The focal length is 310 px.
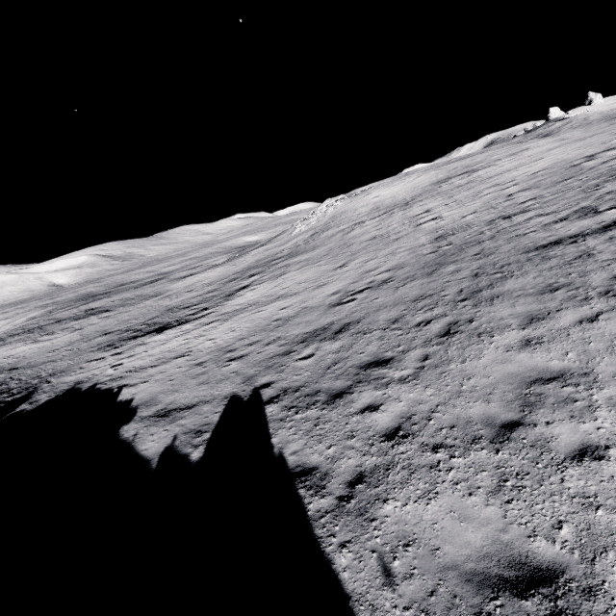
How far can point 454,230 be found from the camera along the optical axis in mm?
17953

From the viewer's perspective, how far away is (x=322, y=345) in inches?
466

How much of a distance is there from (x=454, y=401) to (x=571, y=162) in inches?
916

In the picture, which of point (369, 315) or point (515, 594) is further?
point (369, 315)

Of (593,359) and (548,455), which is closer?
(548,455)

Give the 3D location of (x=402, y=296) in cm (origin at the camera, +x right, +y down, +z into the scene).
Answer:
(400, -47, 1299)

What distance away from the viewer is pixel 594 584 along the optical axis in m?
3.75

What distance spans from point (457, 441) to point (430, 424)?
0.68 m

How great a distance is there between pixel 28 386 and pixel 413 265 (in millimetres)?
23641

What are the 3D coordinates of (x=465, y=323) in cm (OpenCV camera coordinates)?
(491, 50, 961)

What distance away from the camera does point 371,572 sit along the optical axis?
462cm

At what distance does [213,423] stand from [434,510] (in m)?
6.67

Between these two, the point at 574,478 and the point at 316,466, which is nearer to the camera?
the point at 574,478

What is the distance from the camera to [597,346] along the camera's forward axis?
6941 mm

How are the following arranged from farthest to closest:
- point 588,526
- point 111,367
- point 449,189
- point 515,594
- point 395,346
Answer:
point 449,189, point 111,367, point 395,346, point 588,526, point 515,594

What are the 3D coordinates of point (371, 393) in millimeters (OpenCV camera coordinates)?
(1709, 2310, 8352)

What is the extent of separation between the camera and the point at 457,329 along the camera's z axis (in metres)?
9.49

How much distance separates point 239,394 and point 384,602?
290 inches

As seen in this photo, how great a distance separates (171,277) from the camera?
172 feet

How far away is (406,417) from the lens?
7.17 meters

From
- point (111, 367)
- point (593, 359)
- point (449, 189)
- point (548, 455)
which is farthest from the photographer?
point (449, 189)

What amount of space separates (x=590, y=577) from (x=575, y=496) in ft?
3.52

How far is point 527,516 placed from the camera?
460 centimetres
